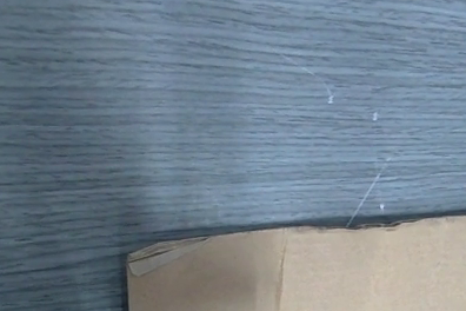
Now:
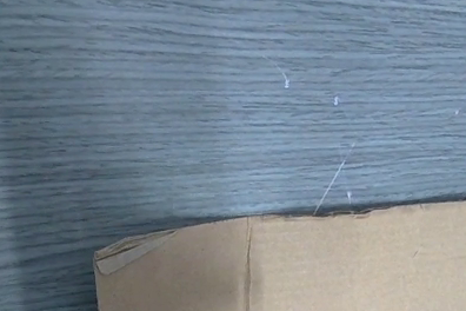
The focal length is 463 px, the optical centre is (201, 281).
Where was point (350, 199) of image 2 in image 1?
[382, 211]
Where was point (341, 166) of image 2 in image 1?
[376, 179]
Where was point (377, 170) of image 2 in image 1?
[409, 183]
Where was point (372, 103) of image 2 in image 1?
[408, 119]
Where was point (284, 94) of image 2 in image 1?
[327, 109]
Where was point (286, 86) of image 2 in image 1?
[330, 101]
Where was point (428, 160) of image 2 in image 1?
[457, 175]
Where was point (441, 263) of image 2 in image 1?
[464, 274]
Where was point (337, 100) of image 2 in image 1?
[376, 116]
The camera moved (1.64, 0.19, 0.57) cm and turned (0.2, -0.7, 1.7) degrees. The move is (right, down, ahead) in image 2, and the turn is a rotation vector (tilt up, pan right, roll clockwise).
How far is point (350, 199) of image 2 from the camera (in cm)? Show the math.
Same point in image 1: (382, 211)
Lens distortion: small
With the camera's turn undone = (382, 211) rotated by (-0.2, 0.7, -1.7) degrees = (386, 207)
Shift in x = 386 - 350 = 36 px
Pixels from centre = 386 - 201 = 185 px
Depth = (focal length * move right - pixels from centre * move ahead) / shift = (463 * 1.64 - 185 * 0.57) / 36 = (759.32 - 105.45) / 36 = 653.87 / 36 = 18.2 cm
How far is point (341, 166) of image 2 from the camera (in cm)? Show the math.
Same point in image 1: (376, 179)
Lens distortion: small
With the camera's turn undone = (376, 179) rotated by (-0.2, 0.7, -1.7) degrees = (379, 175)
Shift in x = 379 - 341 = 38 px
Pixels from centre = 379 - 201 = 178 px
Depth = (focal length * move right - pixels from centre * move ahead) / shift = (463 * 1.64 - 178 * 0.57) / 38 = (759.32 - 101.46) / 38 = 657.86 / 38 = 17.3 cm
